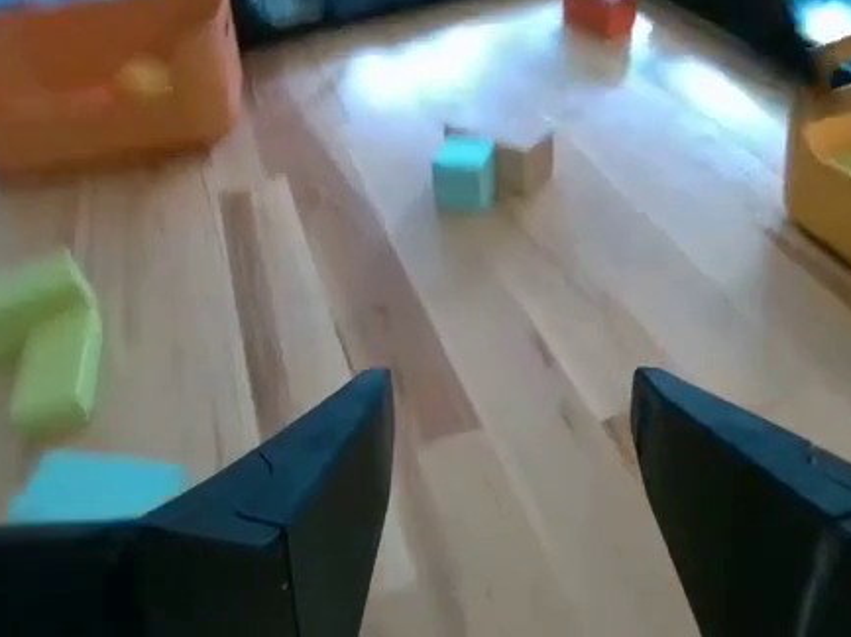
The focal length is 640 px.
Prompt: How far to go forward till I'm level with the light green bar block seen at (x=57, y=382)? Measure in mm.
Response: 150 millimeters

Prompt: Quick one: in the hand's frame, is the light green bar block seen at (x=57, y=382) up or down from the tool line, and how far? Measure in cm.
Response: down by 8.3 centimeters

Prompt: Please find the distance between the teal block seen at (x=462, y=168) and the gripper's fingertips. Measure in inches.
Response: 10.0 inches

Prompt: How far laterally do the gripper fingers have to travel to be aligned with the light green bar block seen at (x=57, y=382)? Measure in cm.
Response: left by 18.8 centimeters

